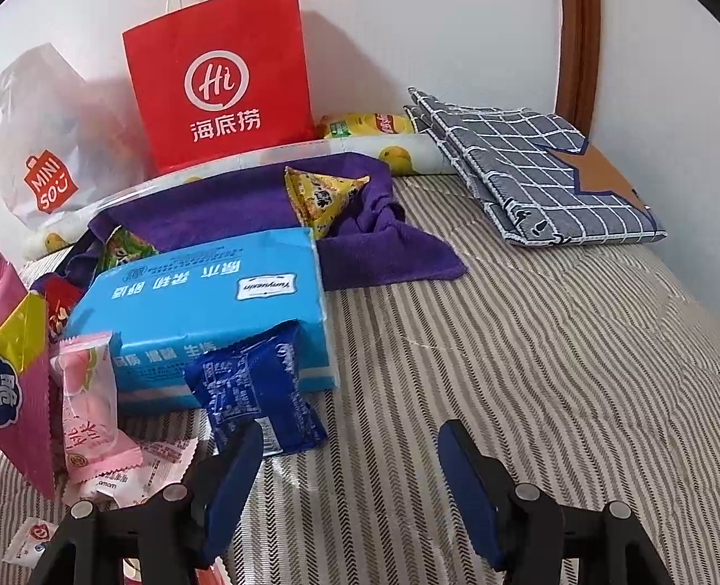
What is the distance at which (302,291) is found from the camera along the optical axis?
150 mm

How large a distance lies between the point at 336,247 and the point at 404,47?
0.433 meters

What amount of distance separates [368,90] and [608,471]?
0.561 metres

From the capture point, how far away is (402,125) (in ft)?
1.569

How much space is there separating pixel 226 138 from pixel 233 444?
0.424 m

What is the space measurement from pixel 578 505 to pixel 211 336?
18.9cm

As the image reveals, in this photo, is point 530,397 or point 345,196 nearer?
point 530,397

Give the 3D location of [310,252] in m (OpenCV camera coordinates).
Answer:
(-0.026, -0.021, 0.177)

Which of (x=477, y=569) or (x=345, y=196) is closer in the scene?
(x=477, y=569)

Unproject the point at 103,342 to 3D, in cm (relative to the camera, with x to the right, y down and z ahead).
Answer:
(-11.9, 1.9, 12.4)

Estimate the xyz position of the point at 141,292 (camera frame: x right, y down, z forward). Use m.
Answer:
(-0.115, -0.004, 0.154)

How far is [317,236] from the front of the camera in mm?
280

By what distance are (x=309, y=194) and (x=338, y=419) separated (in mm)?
182

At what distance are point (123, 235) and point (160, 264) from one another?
9.8 cm

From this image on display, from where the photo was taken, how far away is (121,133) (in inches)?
14.83

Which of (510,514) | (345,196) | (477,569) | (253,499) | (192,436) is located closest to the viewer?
(510,514)

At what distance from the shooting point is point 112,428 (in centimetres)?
11.7

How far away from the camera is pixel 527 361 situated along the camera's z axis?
0.186 metres

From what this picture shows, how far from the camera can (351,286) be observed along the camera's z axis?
0.793 ft

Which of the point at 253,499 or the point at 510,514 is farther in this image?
the point at 253,499

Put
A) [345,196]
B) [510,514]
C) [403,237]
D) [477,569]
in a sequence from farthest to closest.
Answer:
[345,196] → [403,237] → [477,569] → [510,514]

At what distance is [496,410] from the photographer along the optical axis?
16.1 centimetres

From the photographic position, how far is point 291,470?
139 millimetres
